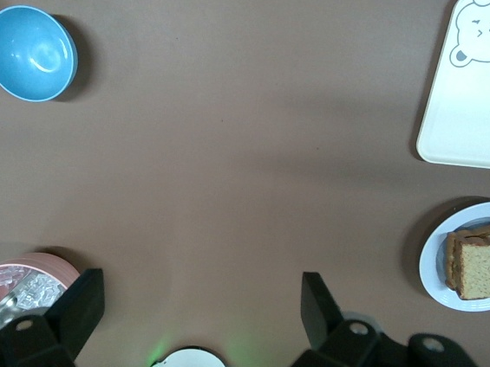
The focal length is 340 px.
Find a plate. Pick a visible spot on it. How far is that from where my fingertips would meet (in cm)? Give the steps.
Where the fingertips would meet: pixel (203, 289), depth ≈ 16.4 cm
Plate: pixel (460, 128), depth ≈ 54.6 cm
Ahead = object depth - fingertip depth = 54.6 - 16.4 = 38.2 cm
Right of the fingertips ≈ 39.6 cm
Down from the fingertips ≈ -11.9 cm
Straight-line distance = √(ahead² + right² + down²) = √(38.2² + 39.6² + (-11.9)²) = 56.3 cm
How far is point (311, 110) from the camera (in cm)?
55.0
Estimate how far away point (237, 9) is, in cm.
51.0
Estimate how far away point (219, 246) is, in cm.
62.9
